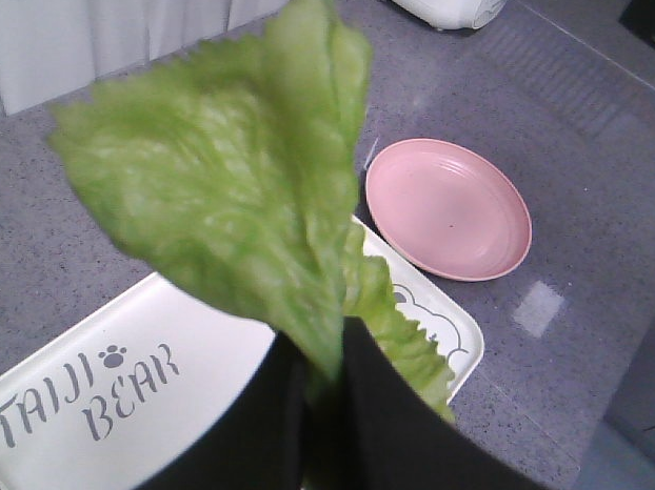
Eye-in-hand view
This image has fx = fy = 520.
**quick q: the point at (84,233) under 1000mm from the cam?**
yes

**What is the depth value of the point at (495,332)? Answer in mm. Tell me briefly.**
That's 541mm.

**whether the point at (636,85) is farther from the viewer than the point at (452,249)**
yes

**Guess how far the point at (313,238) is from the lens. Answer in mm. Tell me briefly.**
98mm, roughly.

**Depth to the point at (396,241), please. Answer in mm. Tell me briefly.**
The point at (396,241) sits about 562mm away.

